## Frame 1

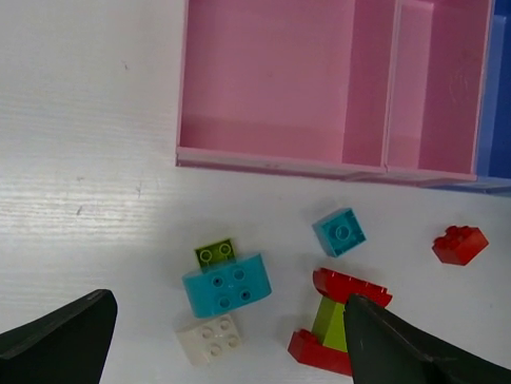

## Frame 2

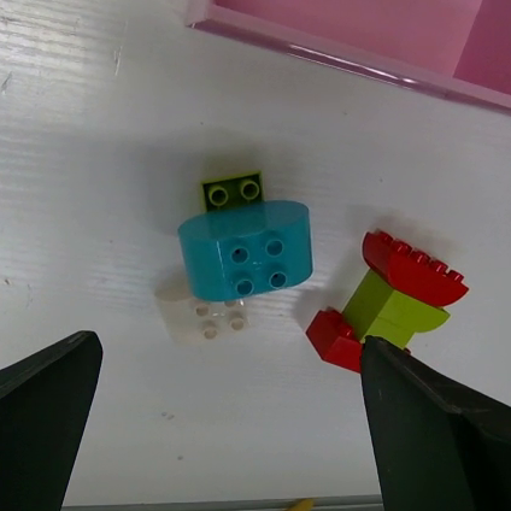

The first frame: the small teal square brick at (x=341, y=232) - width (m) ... 0.037
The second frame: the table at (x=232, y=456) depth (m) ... 0.344
